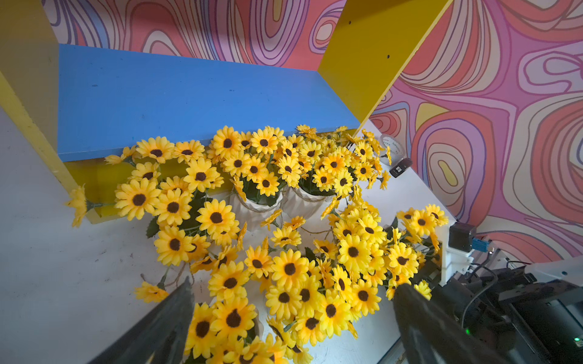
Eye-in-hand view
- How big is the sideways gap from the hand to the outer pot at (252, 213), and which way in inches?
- Left 2.6 inches.
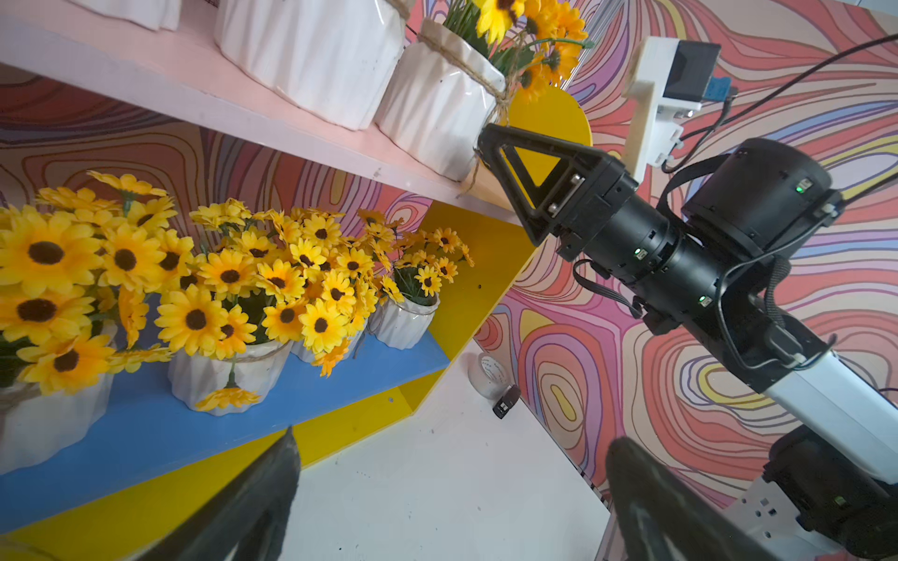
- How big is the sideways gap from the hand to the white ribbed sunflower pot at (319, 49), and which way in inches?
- Left 2.6 inches.
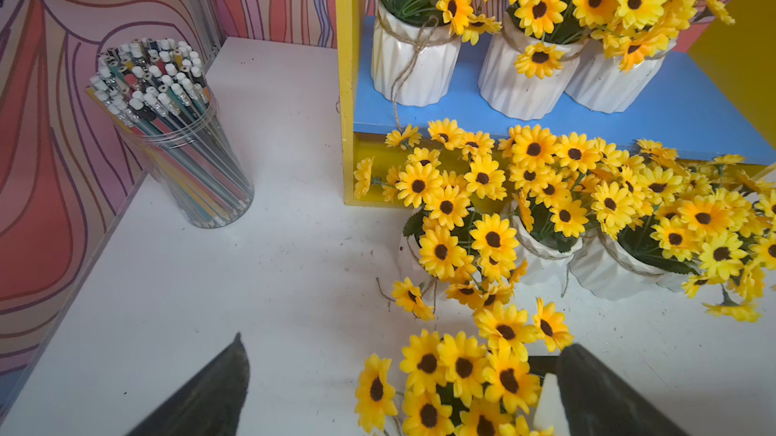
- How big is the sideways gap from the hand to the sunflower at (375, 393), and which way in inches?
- Left 0.6 inches.
